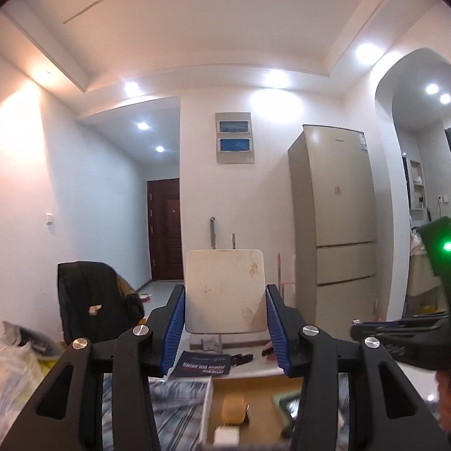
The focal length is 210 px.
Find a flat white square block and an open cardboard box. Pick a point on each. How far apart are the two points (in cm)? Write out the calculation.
Flat white square block: at (226, 274), depth ≈ 11.8 cm
Open cardboard box: at (208, 413), depth ≈ 30.5 cm
Offset across the image ≈ 32.6 cm
Depth offset = 30.5 - 11.8 = 18.7 cm
Distance = √(offset across the image² + depth offset²) = √(32.6² + 18.7²) = 37.6 cm
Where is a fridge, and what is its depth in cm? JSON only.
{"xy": [333, 226], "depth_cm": 125.6}
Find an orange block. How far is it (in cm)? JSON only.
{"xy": [234, 409], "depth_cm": 28.3}
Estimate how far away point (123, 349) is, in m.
0.060
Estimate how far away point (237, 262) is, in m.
0.122
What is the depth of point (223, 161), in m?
1.744
